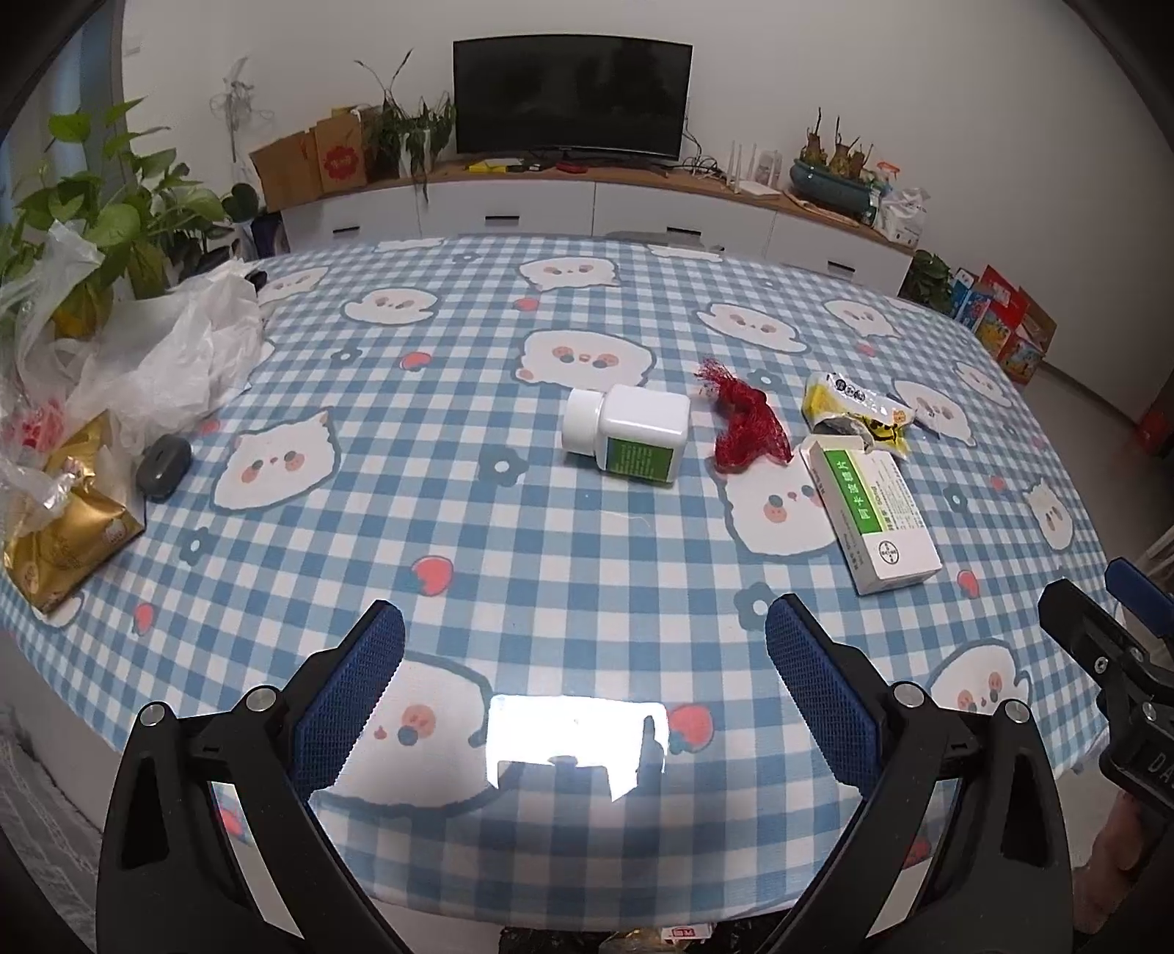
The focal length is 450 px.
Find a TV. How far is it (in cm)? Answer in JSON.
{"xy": [629, 94], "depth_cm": 98.7}
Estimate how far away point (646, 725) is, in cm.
17.6
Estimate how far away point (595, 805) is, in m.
0.152
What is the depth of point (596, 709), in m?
0.180
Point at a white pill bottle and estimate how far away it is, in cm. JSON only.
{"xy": [633, 432], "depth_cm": 23.3}
